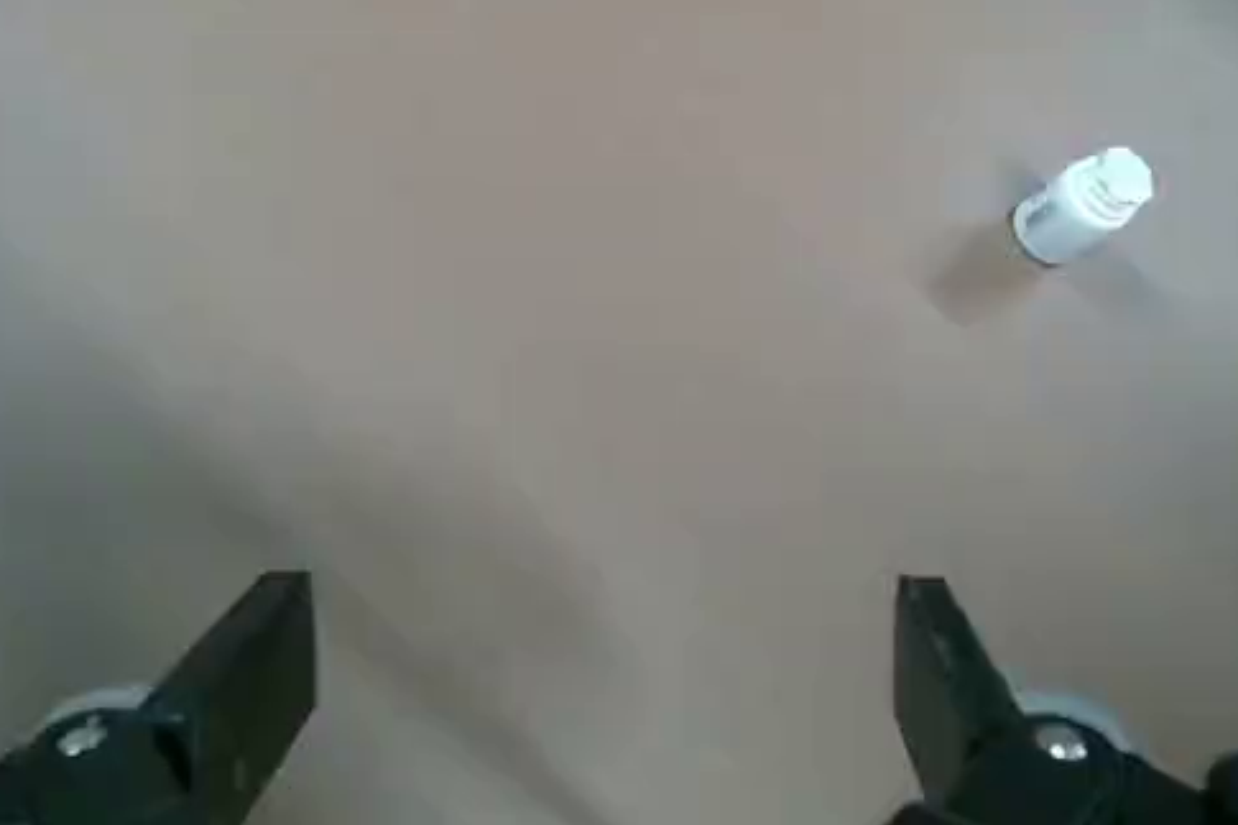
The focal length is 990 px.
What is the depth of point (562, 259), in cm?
37.1
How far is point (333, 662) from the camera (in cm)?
29.0
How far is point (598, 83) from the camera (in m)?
0.410
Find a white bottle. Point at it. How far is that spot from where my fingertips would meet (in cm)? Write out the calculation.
Where the fingertips would meet: pixel (610, 593), depth ≈ 15.6 cm
White bottle: pixel (1098, 192), depth ≈ 41.1 cm
Ahead = object depth − fingertip depth = 41.1 − 15.6 = 25.5 cm
Right of the fingertips ≈ 19.0 cm
Down from the fingertips ≈ -8.4 cm
Distance = √(ahead² + right² + down²) = √(25.5² + 19.0² + (-8.4)²) = 32.9 cm
